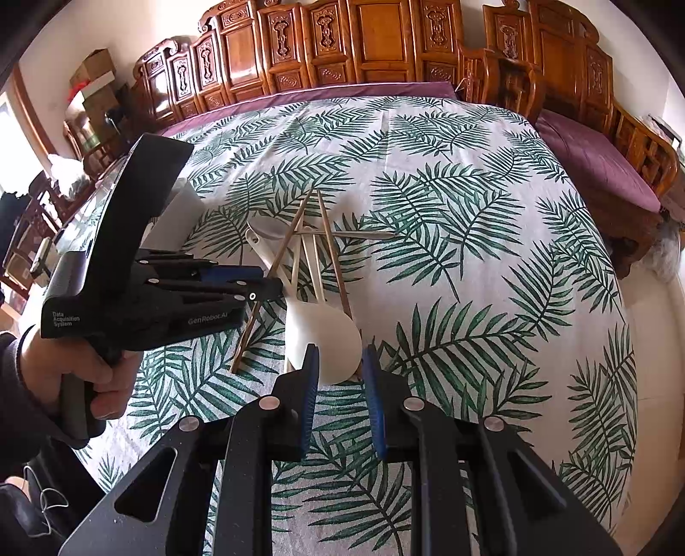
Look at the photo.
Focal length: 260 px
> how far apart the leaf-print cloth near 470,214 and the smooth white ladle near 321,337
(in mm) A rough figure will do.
Approximately 199 millimetres.
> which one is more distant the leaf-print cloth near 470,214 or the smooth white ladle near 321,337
The leaf-print cloth.
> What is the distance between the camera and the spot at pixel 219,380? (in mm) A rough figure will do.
Approximately 192 millimetres.
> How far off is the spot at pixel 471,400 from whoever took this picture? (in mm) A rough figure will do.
Approximately 157 millimetres.
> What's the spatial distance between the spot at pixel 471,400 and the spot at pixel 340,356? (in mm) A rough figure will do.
Approximately 100 millimetres.
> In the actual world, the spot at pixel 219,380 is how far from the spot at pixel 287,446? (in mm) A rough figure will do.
Approximately 157 millimetres.
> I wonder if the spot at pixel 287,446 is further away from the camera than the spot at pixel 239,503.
Yes.
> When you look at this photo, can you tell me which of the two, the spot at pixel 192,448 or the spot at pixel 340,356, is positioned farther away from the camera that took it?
The spot at pixel 340,356.
